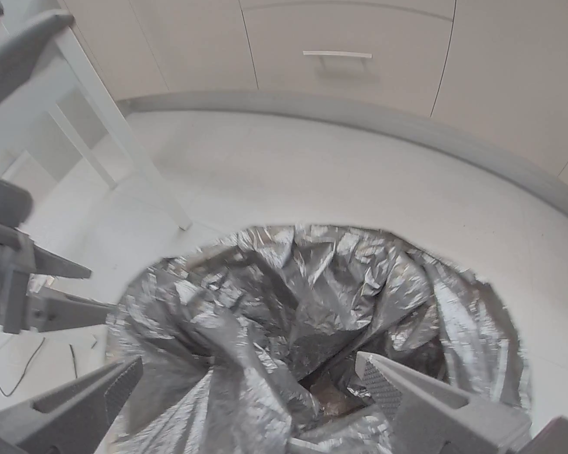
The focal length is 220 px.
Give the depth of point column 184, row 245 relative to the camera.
451mm

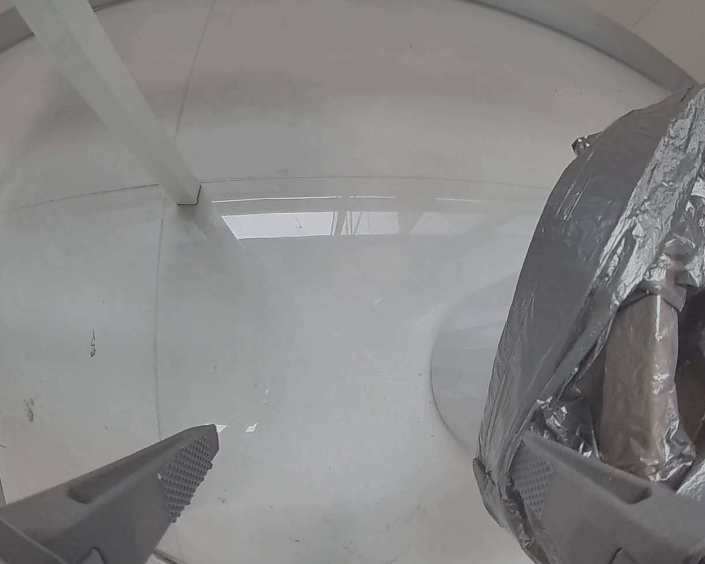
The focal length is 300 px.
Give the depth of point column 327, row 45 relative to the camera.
383mm

